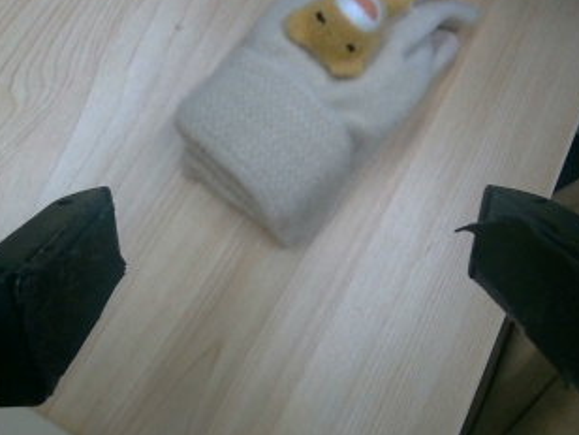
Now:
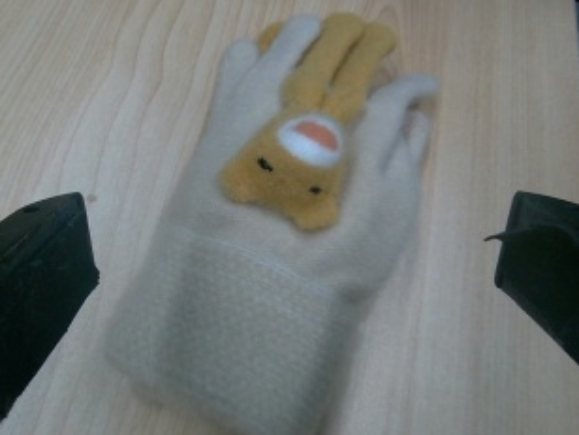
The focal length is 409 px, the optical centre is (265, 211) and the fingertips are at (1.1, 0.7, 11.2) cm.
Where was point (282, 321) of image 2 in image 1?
[301, 128]
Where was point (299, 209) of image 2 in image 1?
[335, 61]
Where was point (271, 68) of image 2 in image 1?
out of view
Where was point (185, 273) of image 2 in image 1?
[244, 78]
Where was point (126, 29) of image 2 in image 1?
out of view
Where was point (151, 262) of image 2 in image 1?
[221, 67]
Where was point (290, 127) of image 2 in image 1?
out of view
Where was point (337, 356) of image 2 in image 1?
[330, 170]
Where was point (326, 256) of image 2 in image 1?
[344, 97]
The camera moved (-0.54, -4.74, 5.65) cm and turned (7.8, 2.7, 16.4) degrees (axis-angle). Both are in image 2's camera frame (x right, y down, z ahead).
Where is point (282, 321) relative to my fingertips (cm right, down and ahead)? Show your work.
In image 1: (301, 128)
Lens distortion: small
Without the rotation = (301, 128) rotated by (-7.8, -2.7, -16.4) degrees = (265, 180)
Disparity in y = 180 - 321 = -141 px
Pixels from centre = 180 - 211 = -31 px
Depth = (focal length × move down - pixels from centre × move ahead) / disparity = (409 × (-4.74) - (-31) × 5.65) / (-141) = (-1938.66 - (-175.15)) / (-141) = -1763.51 / (-141) = 12.5 cm
Right of the camera = (x - centre x) × depth / focal length = (282 - 265) × 12.5 / 409 = 0.5 cm
Down from the camera = (y - centre y) × depth / focal length = (321 - 211) × 12.5 / 409 = 3.4 cm
Offset = (right, down, depth) - fingertips = (0.5, 3.4, 12.5) - (1.1, 0.7, 11.2) = (-0.6, 2.7, 1.3) cm
Between the fingers? no
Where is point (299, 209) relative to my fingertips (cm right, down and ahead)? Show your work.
In image 1: (335, 61)
Lens distortion: small
Without the rotation = (335, 61) rotated by (-7.8, -2.7, -16.4) degrees = (278, 111)
Disparity in y = 111 - 209 = -98 px
Pixels from centre = 111 - 211 = -100 px
Depth = (focal length × move down - pixels from centre × move ahead) / disparity = (409 × (-4.74) - (-100) × 5.65) / (-98) = (-1938.66 - (-565)) / (-98) = -1373.66 / (-98) = 14.0 cm
Right of the camera = (x - centre x) × depth / focal length = (299 - 265) × 14.0 / 409 = 1.2 cm
Down from the camera = (y - centre y) × depth / focal length = (209 - 211) × 14.0 / 409 = -0.1 cm
Offset = (right, down, depth) - fingertips = (1.2, -0.1, 14.0) - (1.1, 0.7, 11.2) = (0.1, -0.8, 2.8) cm
Between the fingers? no
